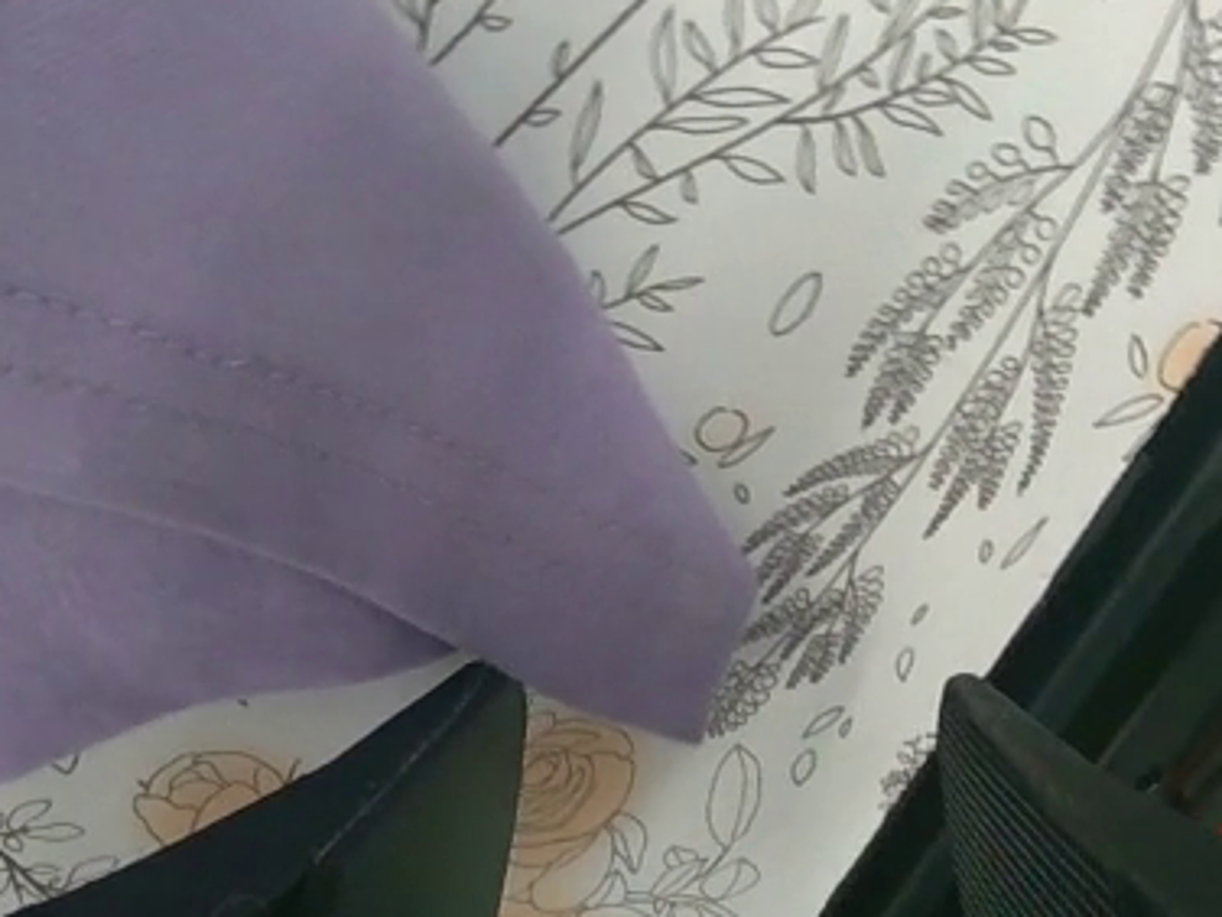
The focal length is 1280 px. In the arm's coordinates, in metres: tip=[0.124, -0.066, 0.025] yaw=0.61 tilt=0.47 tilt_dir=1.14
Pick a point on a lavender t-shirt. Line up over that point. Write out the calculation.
Lavender t-shirt: at (160, 369)
Spot straight below the gripper: (685, 638)
Offset right in the image: about -0.048 m
Offset up in the image: about 0.050 m
Image right, in the arm's axes = (cos(yaw), sin(yaw)) = (cos(0.61), sin(0.61)) = (0.820, 0.573)
Image up, in the arm's axes = (-sin(yaw), cos(yaw)) = (-0.573, 0.820)
Move = offset right * image right + offset up * image up = -0.048 * (0.820, 0.573) + 0.050 * (-0.573, 0.820) = (-0.068, 0.013) m
Goal = tip + move = (0.124, -0.066) + (-0.068, 0.013) = (0.056, -0.053) m
Distance to move = sqrt((-0.068)^2 + 0.013^2) = 0.069 m
Lined up before moving (within 0.02 m)? 0.069 >= 0.02, so no
